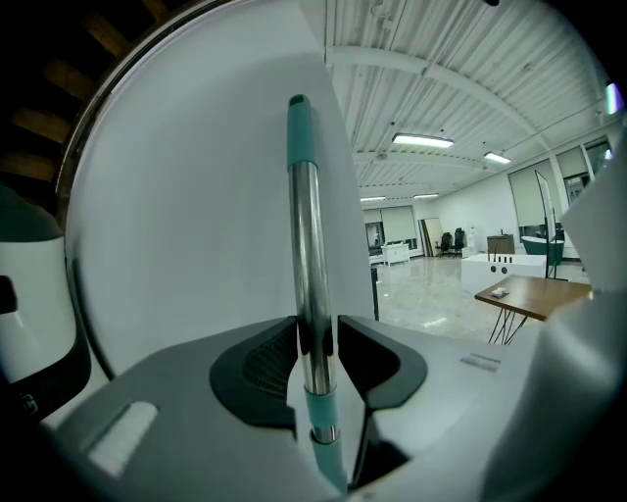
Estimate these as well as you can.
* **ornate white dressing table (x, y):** Not in the image.
* **the surface at (x=311, y=363) depth:** 0.09 metres.
* **distance between the pole at (x=306, y=215) and the surface at (x=417, y=254):** 6.07 metres.
* **nearer item, the surface at (x=299, y=220) vs the surface at (x=422, y=128):** The surface at (x=299, y=220).
